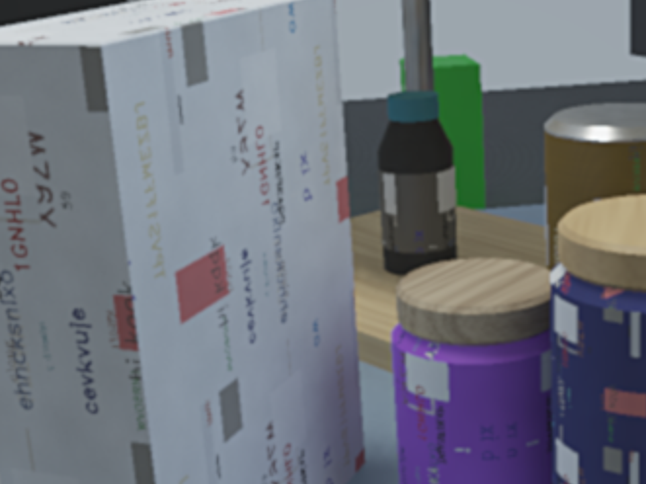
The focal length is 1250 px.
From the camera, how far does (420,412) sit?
45.7 centimetres

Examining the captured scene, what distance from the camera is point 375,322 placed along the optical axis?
0.665 m

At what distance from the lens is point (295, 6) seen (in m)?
0.458

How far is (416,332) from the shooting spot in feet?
1.483

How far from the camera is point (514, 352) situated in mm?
442

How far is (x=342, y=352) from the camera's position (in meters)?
0.512
